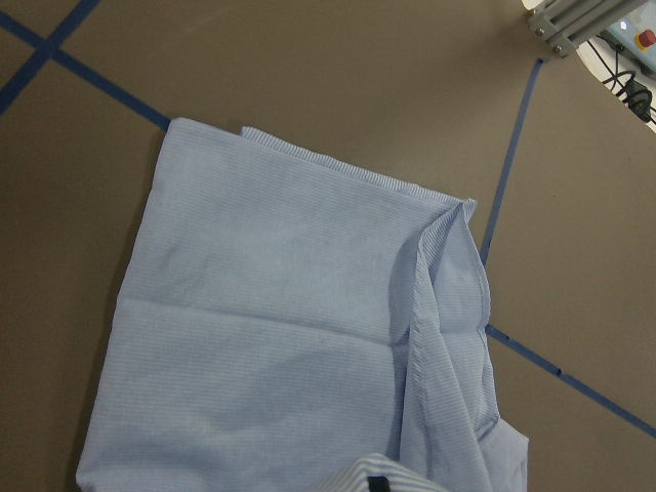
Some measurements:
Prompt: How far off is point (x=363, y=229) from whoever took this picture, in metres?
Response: 0.408 m

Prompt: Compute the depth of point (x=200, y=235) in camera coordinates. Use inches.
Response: 13.4 in

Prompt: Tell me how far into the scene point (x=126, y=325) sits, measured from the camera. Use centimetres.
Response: 31.1 cm

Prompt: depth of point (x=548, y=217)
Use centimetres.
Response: 52.9 cm

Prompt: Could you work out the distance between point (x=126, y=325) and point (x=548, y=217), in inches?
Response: 17.5 in

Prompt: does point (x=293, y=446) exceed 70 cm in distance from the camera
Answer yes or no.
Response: no

